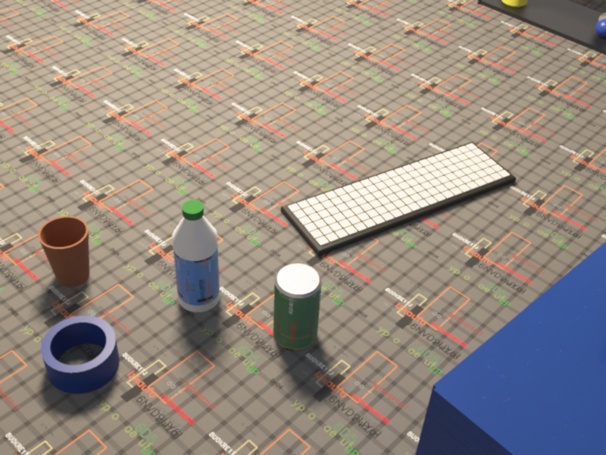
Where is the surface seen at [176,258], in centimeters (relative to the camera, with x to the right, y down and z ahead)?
(-18.3, 4.6, 111.5)

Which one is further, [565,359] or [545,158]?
[545,158]

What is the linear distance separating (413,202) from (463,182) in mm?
115

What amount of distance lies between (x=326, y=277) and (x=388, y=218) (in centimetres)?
17.1

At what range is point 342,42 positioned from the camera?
1.822 meters

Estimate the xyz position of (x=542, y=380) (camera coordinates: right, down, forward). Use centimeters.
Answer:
(21.3, 13.5, 68.0)

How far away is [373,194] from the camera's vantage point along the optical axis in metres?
1.377

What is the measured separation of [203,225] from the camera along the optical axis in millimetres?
1087

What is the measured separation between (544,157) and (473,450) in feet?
3.182

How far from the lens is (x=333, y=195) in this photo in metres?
1.371

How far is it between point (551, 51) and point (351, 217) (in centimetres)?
82.4

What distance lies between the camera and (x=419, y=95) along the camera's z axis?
1.660 metres

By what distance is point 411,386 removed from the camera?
108.9 cm

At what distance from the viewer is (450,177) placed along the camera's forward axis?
4.674 ft

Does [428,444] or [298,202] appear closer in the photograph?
[428,444]

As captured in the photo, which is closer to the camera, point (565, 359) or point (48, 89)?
point (565, 359)

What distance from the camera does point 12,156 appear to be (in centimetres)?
144.1
